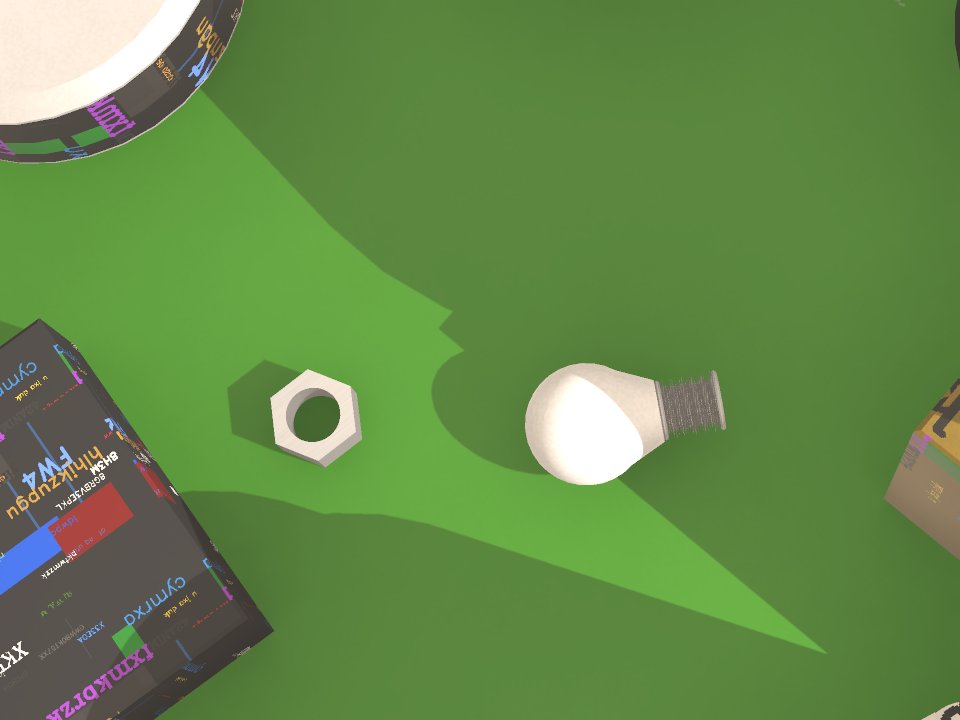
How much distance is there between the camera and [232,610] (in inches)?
17.00

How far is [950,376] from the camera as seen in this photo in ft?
1.490

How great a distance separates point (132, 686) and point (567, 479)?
90 mm

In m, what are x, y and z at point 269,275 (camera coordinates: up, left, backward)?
(0.017, 0.043, -0.473)

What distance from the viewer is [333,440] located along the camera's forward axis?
0.456 m

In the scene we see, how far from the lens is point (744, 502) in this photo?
45.3cm

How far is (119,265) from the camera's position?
1.563 feet

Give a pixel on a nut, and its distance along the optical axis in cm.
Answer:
[297, 396], 46.0 cm

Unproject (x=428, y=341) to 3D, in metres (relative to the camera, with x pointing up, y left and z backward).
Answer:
(0.004, 0.010, -0.467)

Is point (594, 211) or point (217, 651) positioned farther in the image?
point (594, 211)

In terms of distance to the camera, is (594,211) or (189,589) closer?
(189,589)

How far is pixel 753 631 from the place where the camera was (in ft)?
1.470

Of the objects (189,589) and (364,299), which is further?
(364,299)

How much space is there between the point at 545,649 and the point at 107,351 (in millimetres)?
108

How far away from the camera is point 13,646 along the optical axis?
0.435 meters

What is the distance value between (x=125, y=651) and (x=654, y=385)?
0.365 ft

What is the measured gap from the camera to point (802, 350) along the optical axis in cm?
45.8

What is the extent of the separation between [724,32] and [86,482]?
0.514 feet
